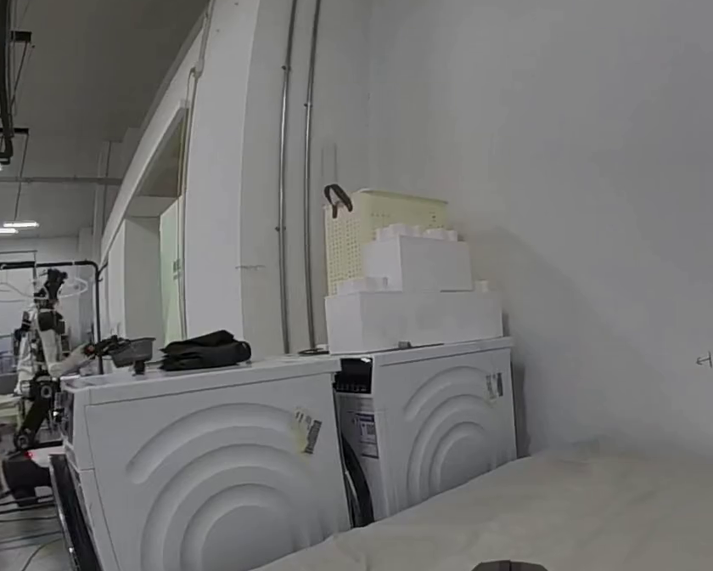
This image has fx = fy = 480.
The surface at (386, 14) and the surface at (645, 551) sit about 2.57 meters from each other.
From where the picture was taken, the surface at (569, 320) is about 1.41 meters away.
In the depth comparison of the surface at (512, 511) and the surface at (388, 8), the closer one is the surface at (512, 511).
